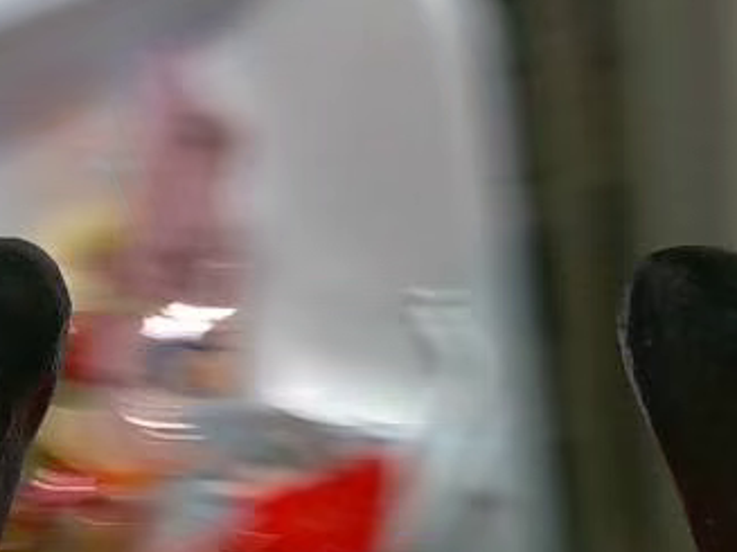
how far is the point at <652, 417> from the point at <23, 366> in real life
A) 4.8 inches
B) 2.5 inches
B)
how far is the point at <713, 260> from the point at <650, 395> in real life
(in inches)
0.6 inches
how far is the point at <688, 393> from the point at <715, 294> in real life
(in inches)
0.4 inches
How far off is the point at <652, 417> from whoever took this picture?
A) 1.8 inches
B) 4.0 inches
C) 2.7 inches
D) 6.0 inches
B)
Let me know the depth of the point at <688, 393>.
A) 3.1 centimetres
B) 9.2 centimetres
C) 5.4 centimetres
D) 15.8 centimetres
B)
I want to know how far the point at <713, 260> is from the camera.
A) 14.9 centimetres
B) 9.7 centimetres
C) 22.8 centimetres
B)
